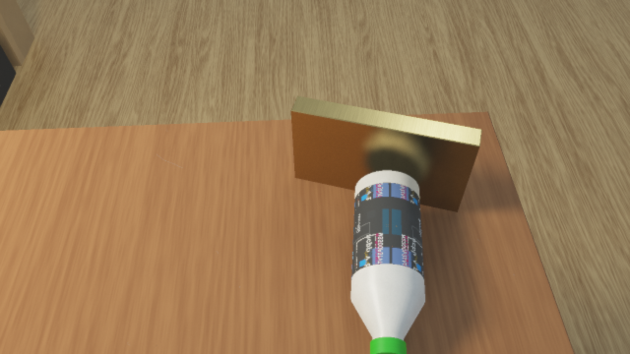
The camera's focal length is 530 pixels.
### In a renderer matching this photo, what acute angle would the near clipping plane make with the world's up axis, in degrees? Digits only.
51

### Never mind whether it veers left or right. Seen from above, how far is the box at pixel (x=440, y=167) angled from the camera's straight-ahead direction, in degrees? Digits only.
74

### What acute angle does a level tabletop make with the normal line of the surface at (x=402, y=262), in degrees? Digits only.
73

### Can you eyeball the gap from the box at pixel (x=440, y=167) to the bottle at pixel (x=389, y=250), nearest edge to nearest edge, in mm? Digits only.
10

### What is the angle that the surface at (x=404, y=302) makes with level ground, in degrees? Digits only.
39

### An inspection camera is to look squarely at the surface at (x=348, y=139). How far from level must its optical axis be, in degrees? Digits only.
0

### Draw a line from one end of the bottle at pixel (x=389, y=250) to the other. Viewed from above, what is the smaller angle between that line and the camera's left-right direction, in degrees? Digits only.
85

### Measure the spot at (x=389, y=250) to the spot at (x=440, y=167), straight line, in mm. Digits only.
110

